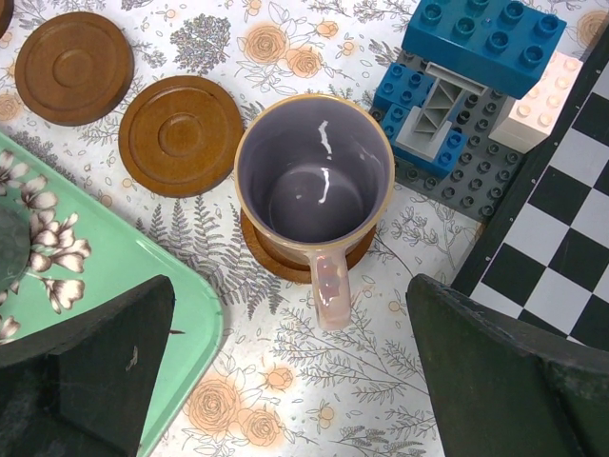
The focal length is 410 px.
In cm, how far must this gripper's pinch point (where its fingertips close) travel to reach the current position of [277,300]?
18.8

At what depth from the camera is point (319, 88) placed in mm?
364

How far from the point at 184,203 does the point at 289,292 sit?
4.67 inches

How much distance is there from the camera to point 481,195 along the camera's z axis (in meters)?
0.33

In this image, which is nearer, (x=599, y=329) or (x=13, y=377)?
(x=13, y=377)

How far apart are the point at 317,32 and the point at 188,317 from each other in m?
0.27

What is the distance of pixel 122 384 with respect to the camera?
0.339 ft

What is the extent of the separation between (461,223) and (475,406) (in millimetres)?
259

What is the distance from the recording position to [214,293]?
317 millimetres

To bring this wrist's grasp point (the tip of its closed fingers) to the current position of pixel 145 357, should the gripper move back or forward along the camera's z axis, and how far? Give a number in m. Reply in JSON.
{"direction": "back", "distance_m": 0.030}

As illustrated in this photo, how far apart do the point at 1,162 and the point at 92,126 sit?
0.09m

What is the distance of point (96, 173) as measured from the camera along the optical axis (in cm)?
35.9

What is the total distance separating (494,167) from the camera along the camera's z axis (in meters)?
0.33

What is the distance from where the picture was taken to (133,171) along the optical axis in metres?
0.35

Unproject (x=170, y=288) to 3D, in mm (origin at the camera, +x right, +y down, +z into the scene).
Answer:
(-49, 22, 148)

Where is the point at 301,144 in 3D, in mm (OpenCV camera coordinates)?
(-3, -58, 284)

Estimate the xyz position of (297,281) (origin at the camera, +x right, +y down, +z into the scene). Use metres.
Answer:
(-0.006, 0.042, 0.325)

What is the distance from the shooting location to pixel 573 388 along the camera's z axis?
0.207ft

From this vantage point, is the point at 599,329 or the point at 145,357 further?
the point at 599,329

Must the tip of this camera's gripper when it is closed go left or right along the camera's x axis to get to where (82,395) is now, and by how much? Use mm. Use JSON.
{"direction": "left", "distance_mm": 41}

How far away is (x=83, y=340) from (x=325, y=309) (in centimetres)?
15.7

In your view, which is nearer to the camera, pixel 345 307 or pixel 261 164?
pixel 345 307

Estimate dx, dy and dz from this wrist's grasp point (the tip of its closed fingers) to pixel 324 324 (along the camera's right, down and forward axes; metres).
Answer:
(0.016, 0.035, 0.089)

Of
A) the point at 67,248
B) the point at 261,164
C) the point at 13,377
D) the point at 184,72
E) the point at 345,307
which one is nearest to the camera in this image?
the point at 13,377

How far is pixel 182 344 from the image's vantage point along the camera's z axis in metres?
0.33

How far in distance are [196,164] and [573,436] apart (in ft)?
1.07

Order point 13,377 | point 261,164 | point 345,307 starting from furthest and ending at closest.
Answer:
point 261,164, point 345,307, point 13,377
